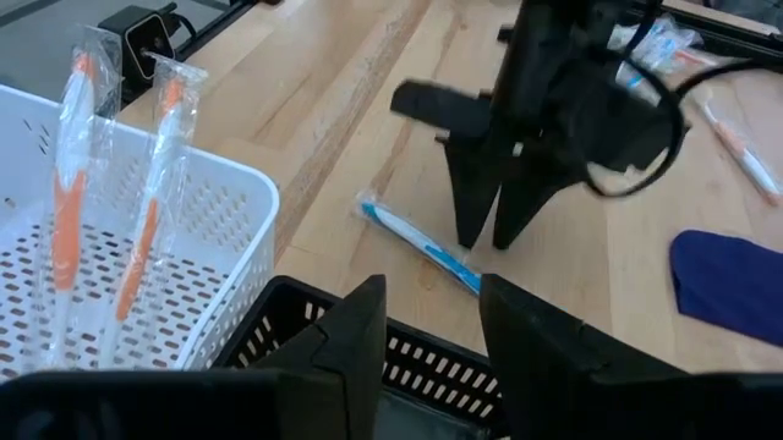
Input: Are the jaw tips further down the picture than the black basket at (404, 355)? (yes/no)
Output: no
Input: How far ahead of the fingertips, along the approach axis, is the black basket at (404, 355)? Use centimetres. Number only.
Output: 7.5
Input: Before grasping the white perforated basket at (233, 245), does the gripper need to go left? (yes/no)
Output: yes
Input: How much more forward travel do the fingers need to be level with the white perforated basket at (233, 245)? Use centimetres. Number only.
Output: 13.0
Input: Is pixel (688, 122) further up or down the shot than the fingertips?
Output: up
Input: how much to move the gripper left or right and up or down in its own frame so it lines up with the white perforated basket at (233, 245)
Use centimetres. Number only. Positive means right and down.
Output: [-11.1, 4.5]
